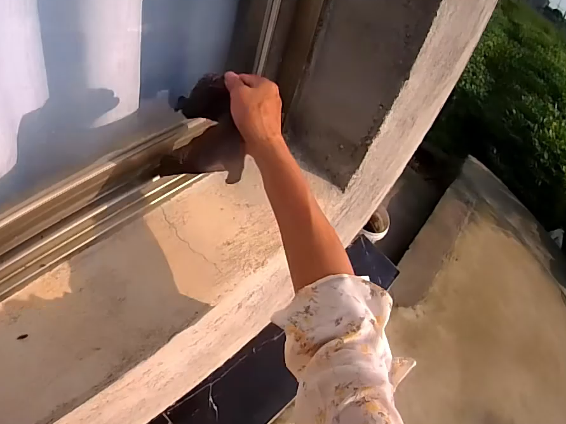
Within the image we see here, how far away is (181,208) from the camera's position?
1.700ft

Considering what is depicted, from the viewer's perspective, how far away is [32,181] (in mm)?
558

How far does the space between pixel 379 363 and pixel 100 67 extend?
50.8cm

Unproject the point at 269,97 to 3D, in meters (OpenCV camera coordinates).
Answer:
(-0.010, -0.127, 0.427)

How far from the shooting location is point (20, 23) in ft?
1.264

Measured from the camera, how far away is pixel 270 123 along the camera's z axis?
410 millimetres

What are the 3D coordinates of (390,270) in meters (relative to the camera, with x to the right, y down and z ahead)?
(0.528, 0.262, 1.837)

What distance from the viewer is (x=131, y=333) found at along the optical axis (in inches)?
15.88

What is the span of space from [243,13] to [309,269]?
454 mm

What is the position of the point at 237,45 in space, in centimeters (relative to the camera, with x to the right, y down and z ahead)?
(-6.6, -30.3, 67.3)

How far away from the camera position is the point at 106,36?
46.1 centimetres

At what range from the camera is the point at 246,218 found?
0.560 meters

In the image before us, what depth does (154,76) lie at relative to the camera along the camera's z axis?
63.0cm

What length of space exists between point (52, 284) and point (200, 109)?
0.902 ft

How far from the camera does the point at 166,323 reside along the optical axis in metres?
0.432

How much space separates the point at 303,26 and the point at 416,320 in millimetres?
1650
